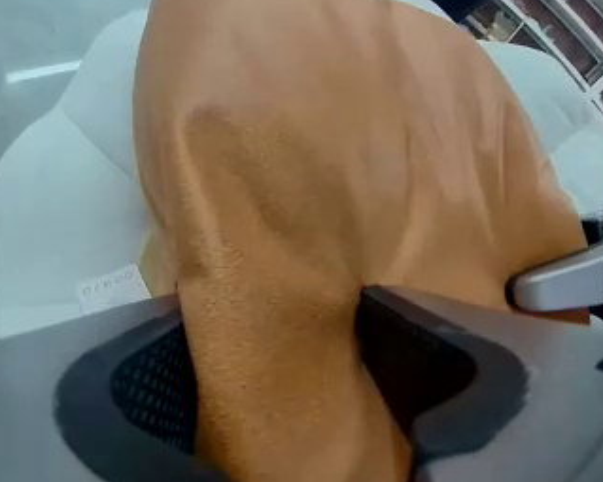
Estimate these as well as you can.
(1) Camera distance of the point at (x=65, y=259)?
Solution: approximately 0.228 meters
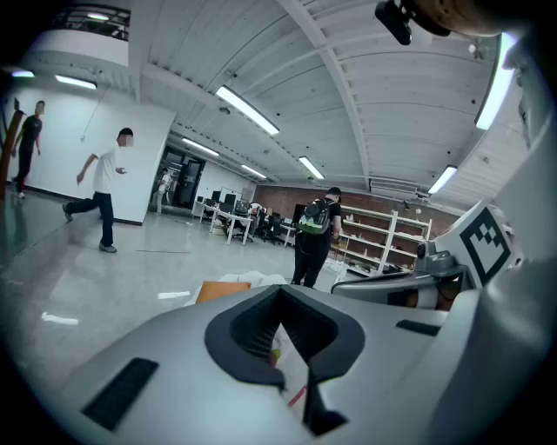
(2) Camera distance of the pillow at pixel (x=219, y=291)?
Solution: approximately 0.811 meters
